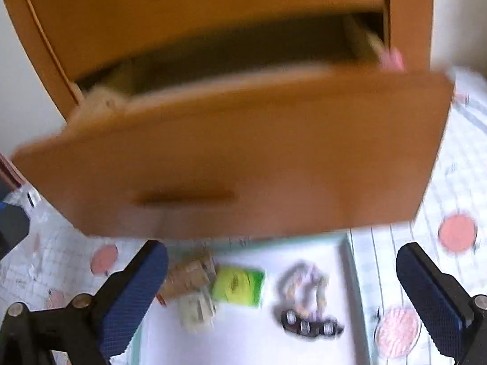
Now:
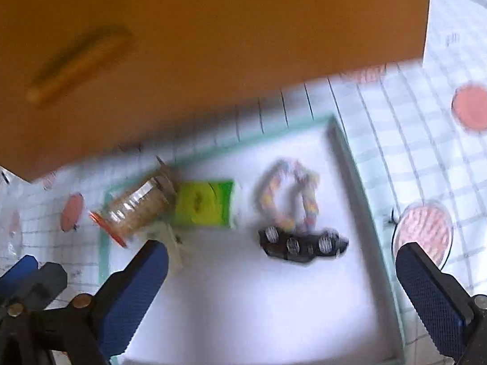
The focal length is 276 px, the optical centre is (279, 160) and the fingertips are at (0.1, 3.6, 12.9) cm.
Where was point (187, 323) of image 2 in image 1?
out of view
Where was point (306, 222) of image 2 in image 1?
[317, 312]
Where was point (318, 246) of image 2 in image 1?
[322, 328]
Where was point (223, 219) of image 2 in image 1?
[253, 301]
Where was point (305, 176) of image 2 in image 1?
[319, 278]
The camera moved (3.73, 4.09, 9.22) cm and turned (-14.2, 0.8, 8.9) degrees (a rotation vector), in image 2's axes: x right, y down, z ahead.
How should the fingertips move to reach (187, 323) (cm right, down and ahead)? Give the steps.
In image 1: out of view, so can't triangulate
Depth by eye ≈ 23.3 cm
Right of the camera ≈ -9.3 cm
Down from the camera ≈ 16.5 cm
Offset = (right, down, depth) − fingertips = (-9.3, 16.5, 23.3) − (0.1, 3.6, 12.9) = (-9.4, 12.9, 10.4) cm
Between the fingers? no
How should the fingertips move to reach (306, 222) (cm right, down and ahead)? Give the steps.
In image 1: (317, 312)
Lens distortion: too large to triangulate
Depth by eye ≈ 24.8 cm
Right of the camera = (x − centre x) × depth ÷ focal length = (306 − 279) × 24.8 ÷ 276 = 2.4 cm
Down from the camera = (y − centre y) × depth ÷ focal length = (222 − 160) × 24.8 ÷ 276 = 5.6 cm
Offset = (right, down, depth) − fingertips = (2.4, 5.6, 24.8) − (0.1, 3.6, 12.9) = (2.3, 2.0, 11.9) cm
Between the fingers? no
